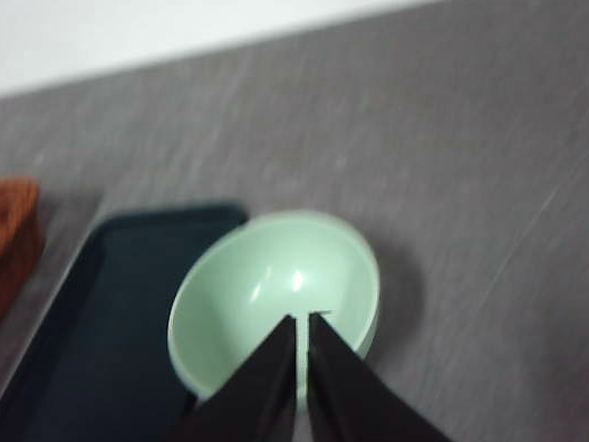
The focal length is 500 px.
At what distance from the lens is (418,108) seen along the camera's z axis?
1.551ft

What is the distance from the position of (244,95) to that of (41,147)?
288mm

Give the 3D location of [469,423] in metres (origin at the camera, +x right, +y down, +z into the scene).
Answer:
(0.096, 0.112, 0.282)

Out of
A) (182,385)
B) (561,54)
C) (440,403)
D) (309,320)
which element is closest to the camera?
(309,320)

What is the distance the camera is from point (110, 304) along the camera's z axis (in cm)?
42.7

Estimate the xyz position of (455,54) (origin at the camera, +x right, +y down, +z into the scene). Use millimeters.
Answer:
(164, -170, 511)

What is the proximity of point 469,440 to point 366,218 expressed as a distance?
18.0 centimetres

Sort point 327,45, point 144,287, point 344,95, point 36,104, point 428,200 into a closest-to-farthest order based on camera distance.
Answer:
1. point 428,200
2. point 144,287
3. point 344,95
4. point 327,45
5. point 36,104

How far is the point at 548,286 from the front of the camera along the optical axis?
0.32 metres

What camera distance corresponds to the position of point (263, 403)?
0.08m

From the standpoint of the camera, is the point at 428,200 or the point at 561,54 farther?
the point at 561,54

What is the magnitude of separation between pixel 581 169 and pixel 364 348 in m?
0.22

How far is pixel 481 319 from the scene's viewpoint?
31.8cm

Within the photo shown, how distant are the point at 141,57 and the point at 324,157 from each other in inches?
16.46

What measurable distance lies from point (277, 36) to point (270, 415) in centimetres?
65.4

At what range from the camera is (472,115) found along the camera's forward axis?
443 mm

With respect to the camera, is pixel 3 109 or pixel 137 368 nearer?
pixel 137 368

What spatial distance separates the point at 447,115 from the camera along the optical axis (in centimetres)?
45.4

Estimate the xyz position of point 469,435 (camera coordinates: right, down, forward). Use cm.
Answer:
(9.5, 11.7, 27.8)

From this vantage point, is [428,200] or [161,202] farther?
[161,202]

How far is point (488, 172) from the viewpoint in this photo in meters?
0.40

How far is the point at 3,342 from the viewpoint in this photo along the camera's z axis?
44.2 centimetres

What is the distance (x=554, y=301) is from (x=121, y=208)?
40.3 cm
